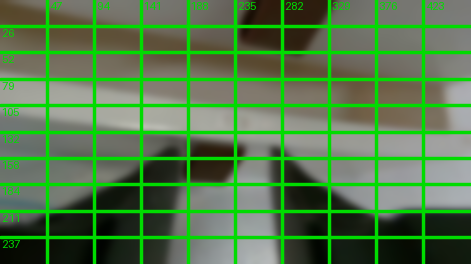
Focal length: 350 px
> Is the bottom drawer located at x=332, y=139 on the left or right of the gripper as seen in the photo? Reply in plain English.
For the bottom drawer located at x=332, y=139, it's right.
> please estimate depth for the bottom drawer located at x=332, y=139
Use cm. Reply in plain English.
14.5 cm or so.
